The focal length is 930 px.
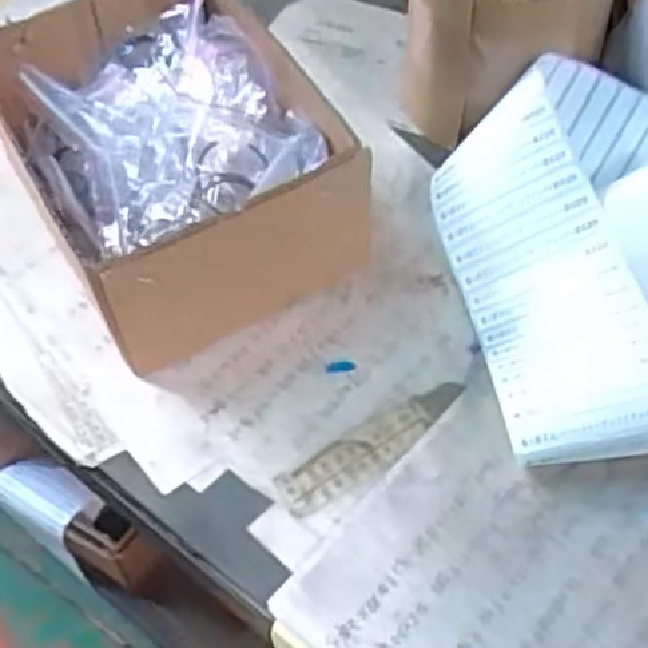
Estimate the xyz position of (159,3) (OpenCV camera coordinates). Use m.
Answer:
(-0.092, -0.180, 0.520)

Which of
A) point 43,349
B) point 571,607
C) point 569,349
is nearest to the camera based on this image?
point 571,607

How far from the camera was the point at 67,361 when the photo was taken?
0.49 meters

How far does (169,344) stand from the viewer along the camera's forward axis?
1.537ft

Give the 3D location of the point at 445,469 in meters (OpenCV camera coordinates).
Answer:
(0.058, 0.069, 0.438)

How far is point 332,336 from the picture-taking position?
489 mm

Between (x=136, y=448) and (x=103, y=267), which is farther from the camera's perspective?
(x=136, y=448)

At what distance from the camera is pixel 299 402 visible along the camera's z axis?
1.524 ft

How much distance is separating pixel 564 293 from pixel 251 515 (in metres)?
0.19

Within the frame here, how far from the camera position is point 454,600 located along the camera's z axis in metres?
0.40

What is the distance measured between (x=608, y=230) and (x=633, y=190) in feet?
0.09

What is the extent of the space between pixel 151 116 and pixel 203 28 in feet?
0.22

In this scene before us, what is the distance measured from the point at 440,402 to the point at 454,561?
3.18 inches

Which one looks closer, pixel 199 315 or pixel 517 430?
pixel 517 430

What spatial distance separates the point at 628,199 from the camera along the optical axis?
47.3cm

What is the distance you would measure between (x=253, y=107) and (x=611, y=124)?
200 millimetres

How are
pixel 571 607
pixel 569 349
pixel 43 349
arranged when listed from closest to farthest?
1. pixel 571 607
2. pixel 569 349
3. pixel 43 349

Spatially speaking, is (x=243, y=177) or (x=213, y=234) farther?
(x=243, y=177)

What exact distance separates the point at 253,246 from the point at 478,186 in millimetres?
136

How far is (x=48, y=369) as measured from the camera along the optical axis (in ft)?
1.59

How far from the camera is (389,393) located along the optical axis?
46.6 centimetres

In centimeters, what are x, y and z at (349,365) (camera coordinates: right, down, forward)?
(1.3, 2.1, 47.5)

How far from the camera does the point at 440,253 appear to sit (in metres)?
0.50
